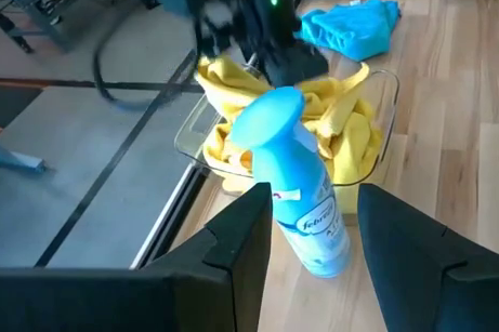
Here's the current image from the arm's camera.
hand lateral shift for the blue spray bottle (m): left: 0.022
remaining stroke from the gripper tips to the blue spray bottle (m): 0.115
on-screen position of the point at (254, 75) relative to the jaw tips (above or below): above
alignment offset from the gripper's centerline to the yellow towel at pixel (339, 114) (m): right: 0.044; down: 0.045
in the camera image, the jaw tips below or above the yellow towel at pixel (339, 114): below
